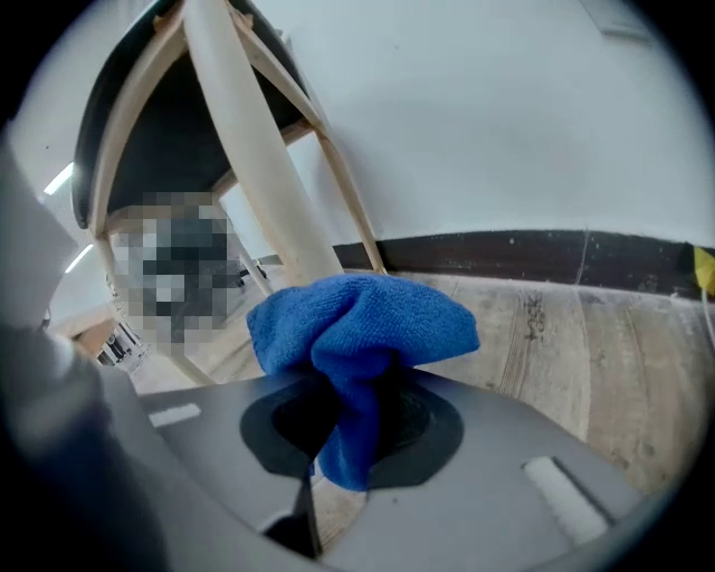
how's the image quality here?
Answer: Wide-angle distortion, dark corners, one pixelated patch
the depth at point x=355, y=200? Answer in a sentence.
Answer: It's 33.8 cm away.
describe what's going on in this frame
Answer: A gripper with grey jaws is pinching a blue cloth above a wood-look floor. Behind it is a chair with a pale wooden frame and a dark seat, next to a white wall with a dark baseboard. Part of the background on the left is pixelated.
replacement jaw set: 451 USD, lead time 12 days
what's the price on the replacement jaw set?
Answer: The replacement jaw set costs 451 USD.
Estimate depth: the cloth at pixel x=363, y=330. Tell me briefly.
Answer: Somewhere near 7.4 cm.
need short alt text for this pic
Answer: A gripper holds a blue cloth near a wooden chair and a white wall.
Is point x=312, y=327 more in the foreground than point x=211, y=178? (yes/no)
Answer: Yes
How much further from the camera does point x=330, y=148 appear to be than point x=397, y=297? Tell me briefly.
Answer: 20.3 cm.
